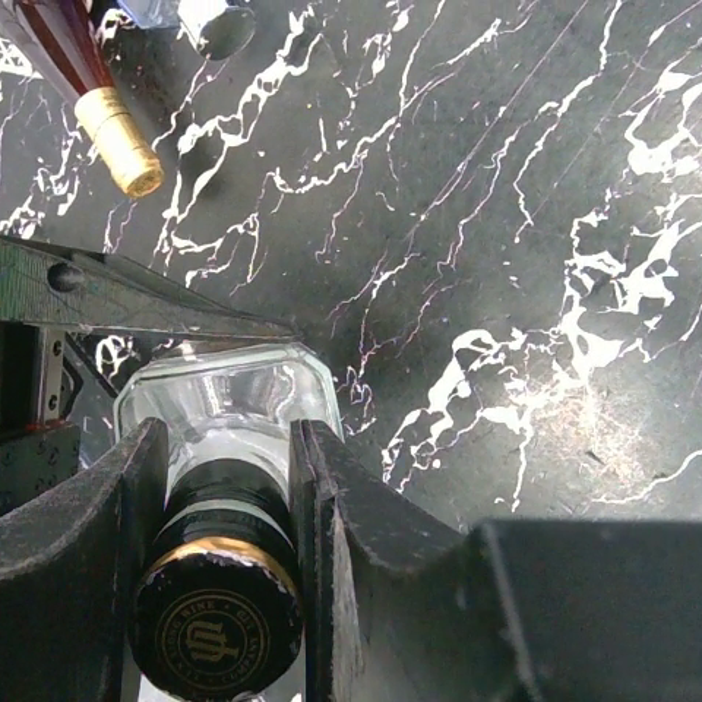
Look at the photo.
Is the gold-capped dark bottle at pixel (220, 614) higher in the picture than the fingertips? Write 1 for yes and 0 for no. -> 0
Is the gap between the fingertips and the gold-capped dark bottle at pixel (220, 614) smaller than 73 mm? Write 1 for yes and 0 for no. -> 1
